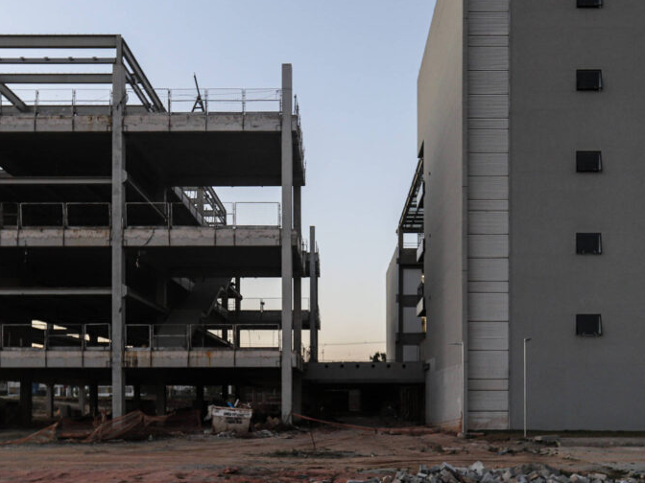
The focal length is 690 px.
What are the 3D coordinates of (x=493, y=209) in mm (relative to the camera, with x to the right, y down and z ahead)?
(7318, -1358, 29533)

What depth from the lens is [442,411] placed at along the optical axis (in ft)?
108

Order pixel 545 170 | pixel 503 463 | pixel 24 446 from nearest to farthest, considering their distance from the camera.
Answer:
pixel 503 463 < pixel 24 446 < pixel 545 170

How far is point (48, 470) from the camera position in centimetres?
1758

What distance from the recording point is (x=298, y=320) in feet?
129

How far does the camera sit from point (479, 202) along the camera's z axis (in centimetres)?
2965

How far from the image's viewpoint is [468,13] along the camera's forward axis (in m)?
30.5

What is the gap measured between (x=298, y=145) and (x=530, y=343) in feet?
47.9

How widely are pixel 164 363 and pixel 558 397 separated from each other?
56.8ft

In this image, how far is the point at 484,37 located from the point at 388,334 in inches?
1976

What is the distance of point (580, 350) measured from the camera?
2838 cm

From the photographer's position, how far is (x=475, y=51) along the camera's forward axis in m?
30.3

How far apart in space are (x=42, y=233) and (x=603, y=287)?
24.9 m

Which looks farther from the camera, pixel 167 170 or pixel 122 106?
pixel 167 170

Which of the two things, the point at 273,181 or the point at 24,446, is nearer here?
the point at 24,446

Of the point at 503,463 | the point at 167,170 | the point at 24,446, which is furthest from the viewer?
the point at 167,170

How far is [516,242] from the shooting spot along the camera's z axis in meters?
29.3

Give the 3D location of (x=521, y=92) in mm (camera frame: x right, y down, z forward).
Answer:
(8579, -6410, 29937)

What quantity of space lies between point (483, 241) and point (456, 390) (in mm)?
6621

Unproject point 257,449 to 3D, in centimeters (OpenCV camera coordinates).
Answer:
(-220, 710, 2320)

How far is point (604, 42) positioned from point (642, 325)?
39.7 feet

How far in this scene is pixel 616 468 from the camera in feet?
56.8

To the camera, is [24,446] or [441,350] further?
[441,350]
